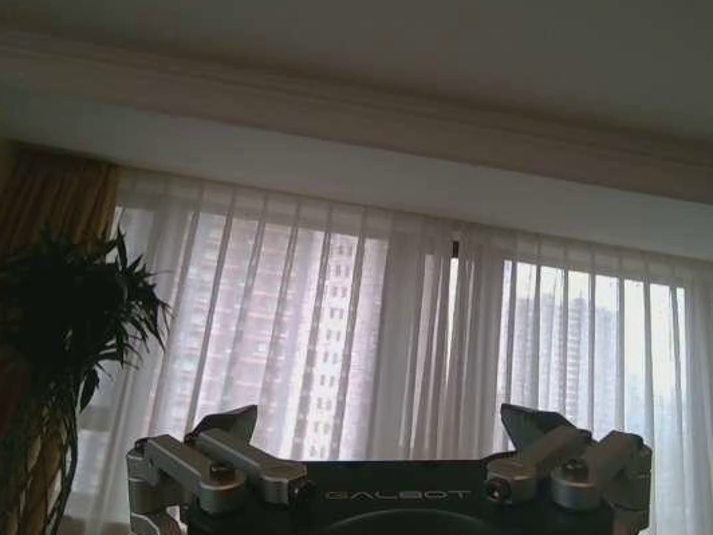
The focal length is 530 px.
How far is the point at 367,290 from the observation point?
2.972m

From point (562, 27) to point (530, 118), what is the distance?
1.821 ft

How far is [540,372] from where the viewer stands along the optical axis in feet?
9.751

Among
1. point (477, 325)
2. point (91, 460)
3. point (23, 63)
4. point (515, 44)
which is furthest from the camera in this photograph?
point (477, 325)

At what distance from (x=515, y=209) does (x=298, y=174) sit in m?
1.109

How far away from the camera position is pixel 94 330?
2.037m

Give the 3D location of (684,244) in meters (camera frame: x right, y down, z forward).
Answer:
(1.771, -0.122, 2.869)

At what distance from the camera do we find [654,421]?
9.714 feet

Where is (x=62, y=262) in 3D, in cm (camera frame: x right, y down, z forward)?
(-110.8, -2.0, 198.3)

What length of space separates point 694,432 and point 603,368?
2.068 ft

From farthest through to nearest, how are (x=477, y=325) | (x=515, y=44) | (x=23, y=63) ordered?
1. (x=477, y=325)
2. (x=23, y=63)
3. (x=515, y=44)

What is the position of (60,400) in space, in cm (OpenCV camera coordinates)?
(-113.5, 50.9, 199.6)

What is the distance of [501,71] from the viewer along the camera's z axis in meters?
2.051

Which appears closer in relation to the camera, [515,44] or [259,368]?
[515,44]

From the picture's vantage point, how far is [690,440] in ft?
9.705

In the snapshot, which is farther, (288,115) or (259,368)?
(259,368)

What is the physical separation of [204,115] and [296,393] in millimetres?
1442

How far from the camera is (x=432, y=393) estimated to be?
2.865m

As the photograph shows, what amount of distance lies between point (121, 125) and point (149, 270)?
771 millimetres

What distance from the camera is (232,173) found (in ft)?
9.019

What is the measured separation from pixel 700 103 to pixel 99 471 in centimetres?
313.4

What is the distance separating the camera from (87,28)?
2.103 metres

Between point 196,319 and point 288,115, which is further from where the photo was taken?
point 196,319
